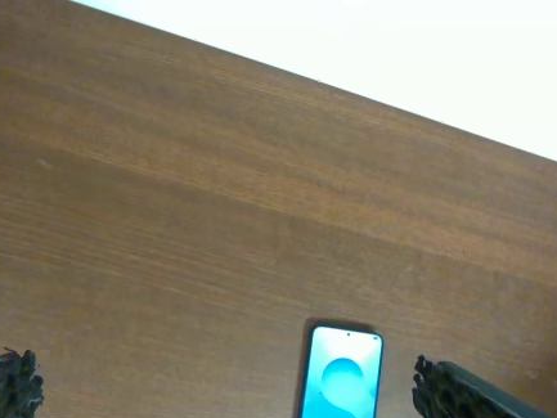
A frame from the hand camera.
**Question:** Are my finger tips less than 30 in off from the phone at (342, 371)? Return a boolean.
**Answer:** True

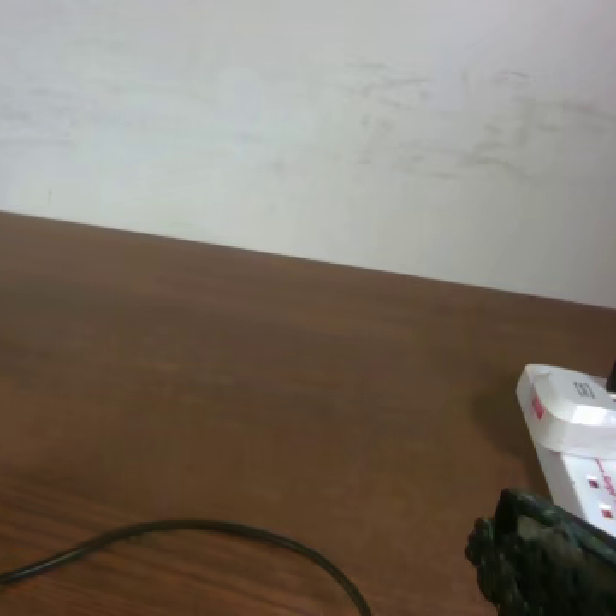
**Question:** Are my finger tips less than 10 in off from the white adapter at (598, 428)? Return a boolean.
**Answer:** False

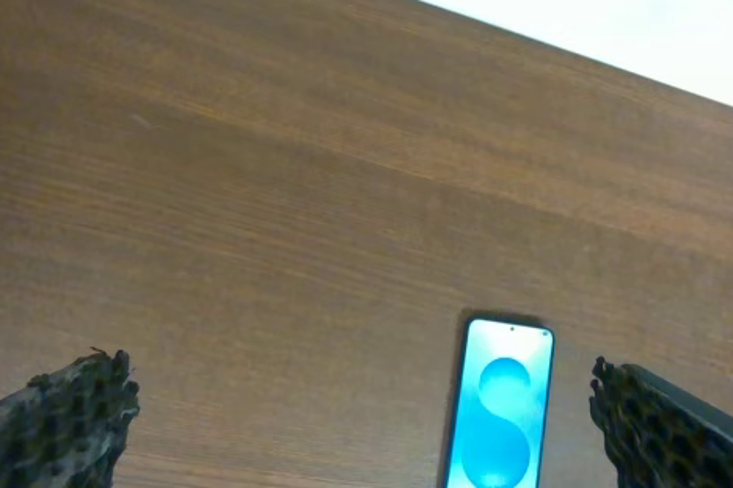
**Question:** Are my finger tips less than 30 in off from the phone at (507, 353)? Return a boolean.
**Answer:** True

